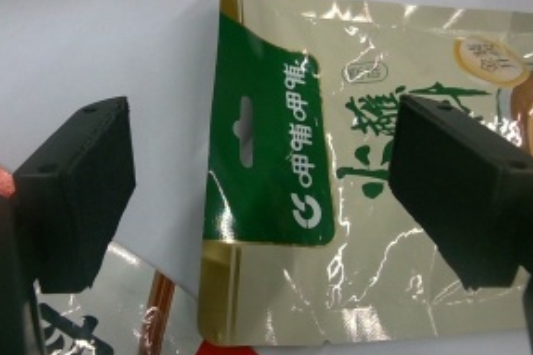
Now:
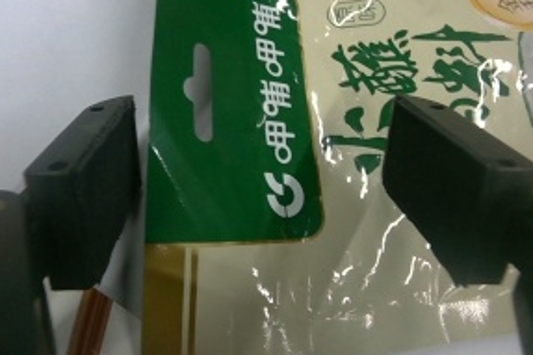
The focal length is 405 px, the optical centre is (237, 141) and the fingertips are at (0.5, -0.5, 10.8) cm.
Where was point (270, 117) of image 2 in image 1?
[296, 151]
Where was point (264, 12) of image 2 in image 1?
[292, 71]
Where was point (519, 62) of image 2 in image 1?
[497, 112]
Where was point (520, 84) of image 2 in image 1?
[498, 130]
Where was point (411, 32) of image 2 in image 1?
[408, 87]
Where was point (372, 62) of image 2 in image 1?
[377, 110]
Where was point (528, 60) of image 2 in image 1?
[504, 111]
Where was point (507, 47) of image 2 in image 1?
[487, 100]
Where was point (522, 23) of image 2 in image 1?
[500, 81]
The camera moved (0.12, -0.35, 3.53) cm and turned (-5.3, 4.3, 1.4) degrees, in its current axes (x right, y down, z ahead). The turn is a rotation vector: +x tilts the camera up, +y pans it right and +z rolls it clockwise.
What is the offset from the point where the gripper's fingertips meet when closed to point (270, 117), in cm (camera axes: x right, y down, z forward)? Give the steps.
Match in image 1: (296, 151)
Lens distortion: small
With the camera's turn undone = (296, 151) rotated by (5.3, -4.3, -1.4) degrees = (265, 112)
Shift in x = 265 - 270 = -5 px, too small to triangulate
Estimated depth ≈ 10.7 cm
Right of the camera = (x - centre x) · depth / focal length = (270 - 237) · 10.7 / 405 = 0.9 cm
Down from the camera = (y - centre y) · depth / focal length = (117 - 141) · 10.7 / 405 = -0.6 cm
From the fingertips = (right, down, depth) - fingertips = (0.9, -0.6, 10.7) - (0.5, -0.5, 10.8) = (0.4, -0.1, -0.1) cm
Between the fingers? yes
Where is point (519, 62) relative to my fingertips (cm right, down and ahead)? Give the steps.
Match in image 1: (497, 112)
Lens distortion: small
With the camera's turn undone = (497, 112) rotated by (5.3, -4.3, -1.4) degrees = (457, 70)
Shift in x = 457 - 519 = -62 px
Pixels from centre = 457 - 237 = 220 px
Depth = (focal length · move right - pixels from centre · move ahead) / shift = (405 · 0.12 - 220 · 3.53) / (-62) = (48.6 - 776.6) / (-62) = -728 / (-62) = 11.7 cm
Right of the camera = (x - centre x) · depth / focal length = (519 - 237) · 11.7 / 405 = 8.1 cm
Down from the camera = (y - centre y) · depth / focal length = (62 - 141) · 11.7 / 405 = -2.3 cm
From the fingertips = (right, down, depth) - fingertips = (8.1, -2.3, 11.7) - (0.5, -0.5, 10.8) = (7.6, -1.8, 0.9) cm
Between the fingers? no
